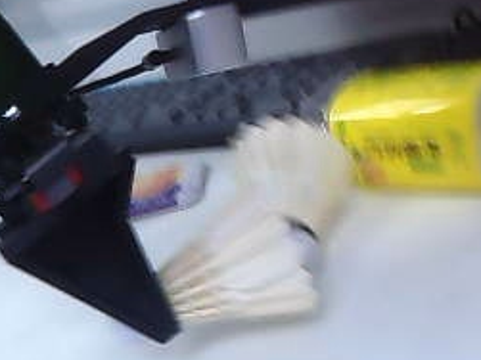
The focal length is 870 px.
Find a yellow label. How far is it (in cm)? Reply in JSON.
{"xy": [407, 123], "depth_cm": 43.0}
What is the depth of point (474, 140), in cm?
41.0
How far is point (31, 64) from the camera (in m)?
0.32
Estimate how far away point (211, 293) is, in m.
0.38
